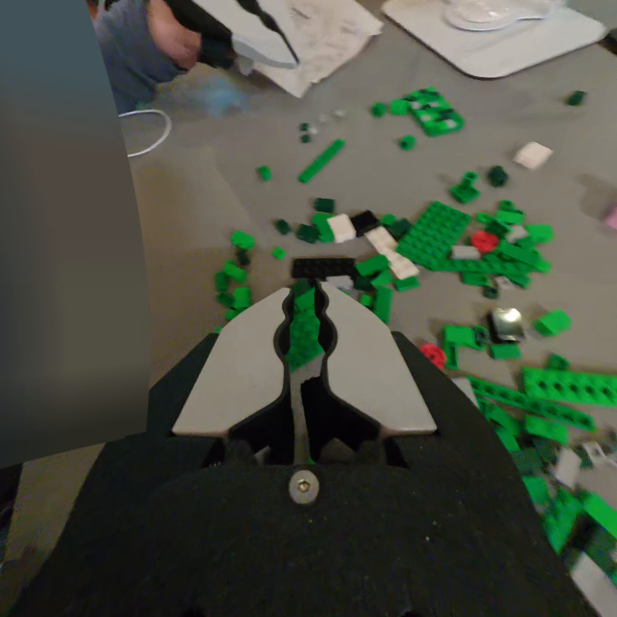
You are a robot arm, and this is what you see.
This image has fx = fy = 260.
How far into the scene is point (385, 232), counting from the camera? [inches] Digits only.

8.2

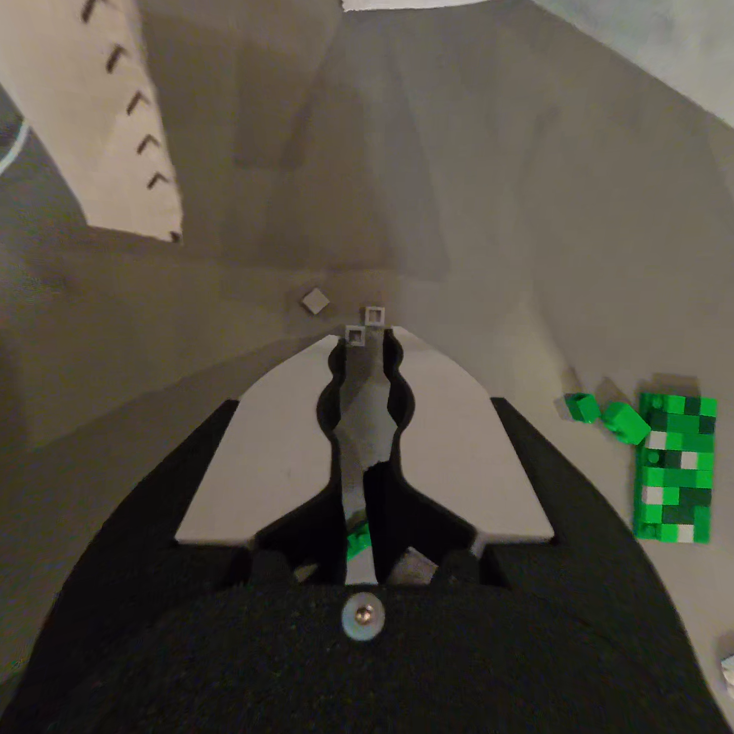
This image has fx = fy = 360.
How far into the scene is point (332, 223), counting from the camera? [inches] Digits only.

5.9

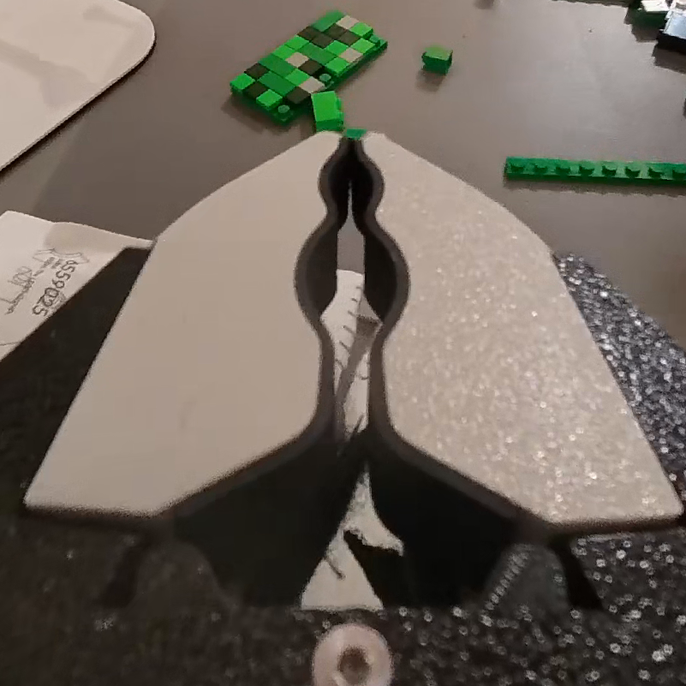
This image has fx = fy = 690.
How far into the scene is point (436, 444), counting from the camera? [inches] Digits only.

2.9

